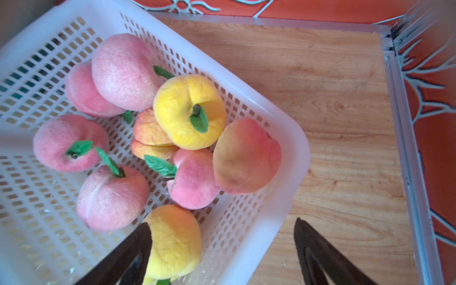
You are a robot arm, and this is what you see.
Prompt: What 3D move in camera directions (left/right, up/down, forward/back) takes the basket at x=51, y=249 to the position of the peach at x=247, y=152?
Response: 0.197 metres to the right, 0.094 metres up, 0.020 metres back.

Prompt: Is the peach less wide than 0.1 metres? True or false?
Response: True.

